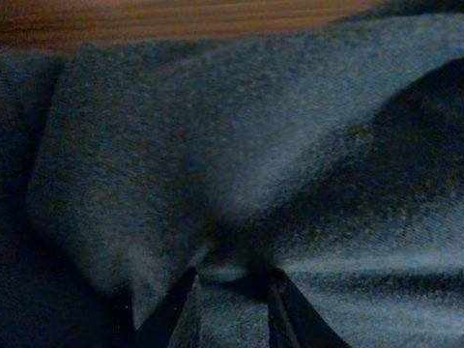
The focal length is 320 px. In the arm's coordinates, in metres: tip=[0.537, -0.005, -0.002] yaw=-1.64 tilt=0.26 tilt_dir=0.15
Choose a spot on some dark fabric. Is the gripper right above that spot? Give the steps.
Dark fabric: pixel (323, 153)
Going straight down, the gripper lands at: (235, 271)
Offset right in the picture ≈ 0.028 m
Offset up in the picture ≈ 0.039 m
Picture right, in the arm's axes = (cos(yaw), sin(yaw)) = (cos(-1.64), sin(-1.64)) = (-0.069, -0.998)
Picture up, in the arm's axes = (-sin(yaw), cos(yaw)) = (0.998, -0.069)
Move = offset right · picture right + offset up · picture up = 0.028 · (-0.069, -0.998) + 0.039 · (0.998, -0.069) = (0.037, -0.031) m
New position = tip + move = (0.537, -0.005) + (0.037, -0.031) = (0.574, -0.036) m
Length of the move = √(0.037² + (-0.031)²) = 0.048 m
Lined up (within 0.02 m)? 0.048 ≥ 0.02, so no
